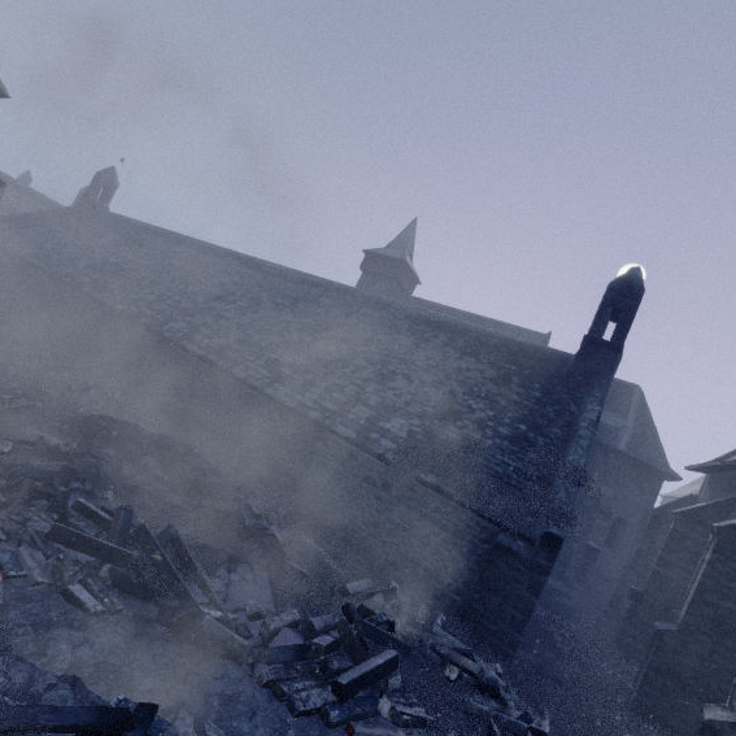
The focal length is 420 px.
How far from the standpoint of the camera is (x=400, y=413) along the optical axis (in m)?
13.6

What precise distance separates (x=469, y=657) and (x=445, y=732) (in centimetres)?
212

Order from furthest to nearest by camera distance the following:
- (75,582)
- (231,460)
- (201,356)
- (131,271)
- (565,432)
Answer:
(131,271), (201,356), (231,460), (565,432), (75,582)

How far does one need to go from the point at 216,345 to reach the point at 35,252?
1896 cm

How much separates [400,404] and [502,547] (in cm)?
537

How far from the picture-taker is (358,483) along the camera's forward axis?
1228cm

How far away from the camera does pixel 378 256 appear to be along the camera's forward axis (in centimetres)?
3518

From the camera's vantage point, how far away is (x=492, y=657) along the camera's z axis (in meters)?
8.97

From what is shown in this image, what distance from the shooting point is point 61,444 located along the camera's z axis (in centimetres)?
827

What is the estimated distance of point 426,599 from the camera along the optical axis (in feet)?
34.1

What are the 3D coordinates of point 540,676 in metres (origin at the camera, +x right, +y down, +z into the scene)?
(3.71, 6.64, 9.34)

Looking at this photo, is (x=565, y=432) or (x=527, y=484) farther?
(x=565, y=432)

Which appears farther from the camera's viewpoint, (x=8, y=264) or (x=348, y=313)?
(x=8, y=264)

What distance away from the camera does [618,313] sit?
1621 centimetres

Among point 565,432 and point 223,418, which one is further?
point 223,418

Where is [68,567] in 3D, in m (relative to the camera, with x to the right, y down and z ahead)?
(-4.29, 2.85, 5.94)

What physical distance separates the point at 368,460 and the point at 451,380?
4640mm

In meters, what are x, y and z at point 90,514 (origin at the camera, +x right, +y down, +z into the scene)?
(-4.72, 2.48, 7.03)

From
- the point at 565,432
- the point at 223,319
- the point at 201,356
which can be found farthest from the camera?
the point at 223,319

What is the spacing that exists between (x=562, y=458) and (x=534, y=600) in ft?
13.2

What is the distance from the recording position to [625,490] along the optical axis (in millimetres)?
23096

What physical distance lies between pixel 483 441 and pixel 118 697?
10152 millimetres

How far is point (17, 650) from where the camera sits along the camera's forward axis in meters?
4.67
